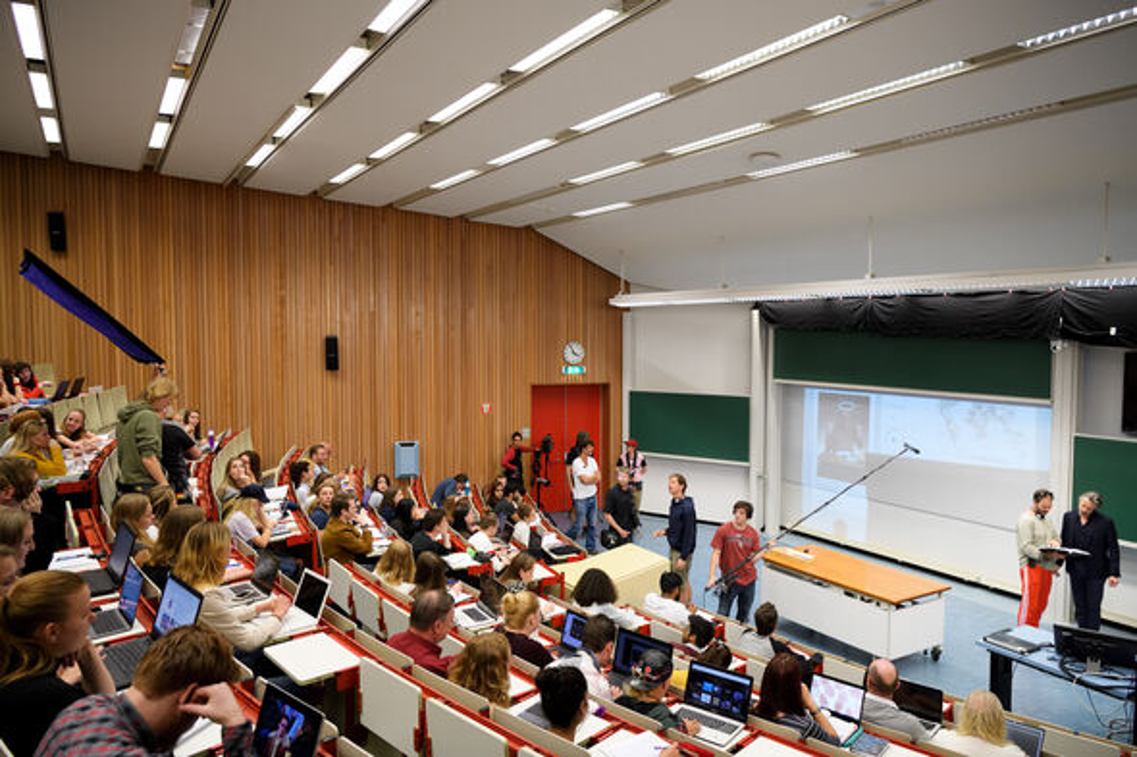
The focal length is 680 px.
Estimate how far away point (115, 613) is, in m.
3.13
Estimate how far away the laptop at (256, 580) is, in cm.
376.4
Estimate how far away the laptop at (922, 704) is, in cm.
390.8
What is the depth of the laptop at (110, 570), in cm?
348.0
